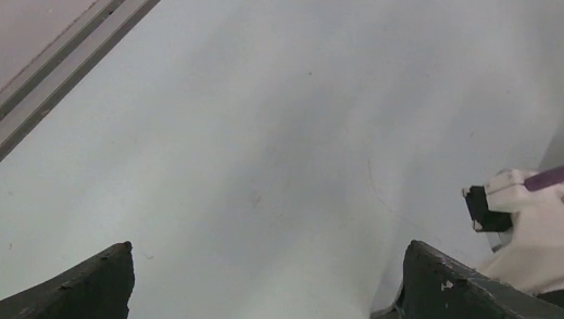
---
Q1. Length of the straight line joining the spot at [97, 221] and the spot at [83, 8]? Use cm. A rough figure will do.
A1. 20 centimetres

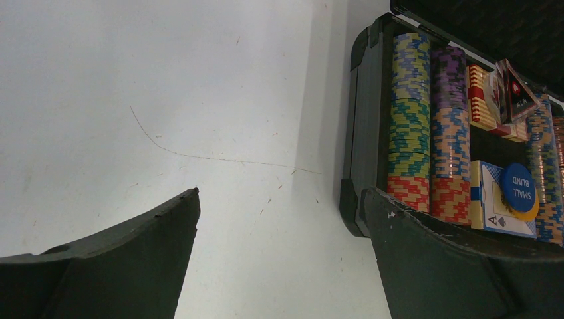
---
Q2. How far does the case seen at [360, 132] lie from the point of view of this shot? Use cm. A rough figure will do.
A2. 26 centimetres

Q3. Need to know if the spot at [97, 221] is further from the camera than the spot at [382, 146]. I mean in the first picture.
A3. no

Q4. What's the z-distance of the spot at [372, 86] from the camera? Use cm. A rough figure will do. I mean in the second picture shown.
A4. 26 centimetres

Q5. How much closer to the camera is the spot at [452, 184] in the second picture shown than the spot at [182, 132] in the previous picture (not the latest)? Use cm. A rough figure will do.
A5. 13 centimetres

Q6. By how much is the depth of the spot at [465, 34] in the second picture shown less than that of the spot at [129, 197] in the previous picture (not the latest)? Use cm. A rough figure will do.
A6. 7 centimetres

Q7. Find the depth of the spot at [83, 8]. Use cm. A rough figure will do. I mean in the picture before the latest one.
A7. 42 centimetres

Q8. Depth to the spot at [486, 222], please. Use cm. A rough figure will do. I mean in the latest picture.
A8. 26 centimetres

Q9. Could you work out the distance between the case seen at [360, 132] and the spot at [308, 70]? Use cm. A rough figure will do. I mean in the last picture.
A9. 8 centimetres

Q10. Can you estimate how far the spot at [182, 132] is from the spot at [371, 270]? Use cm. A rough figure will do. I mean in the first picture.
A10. 19 centimetres

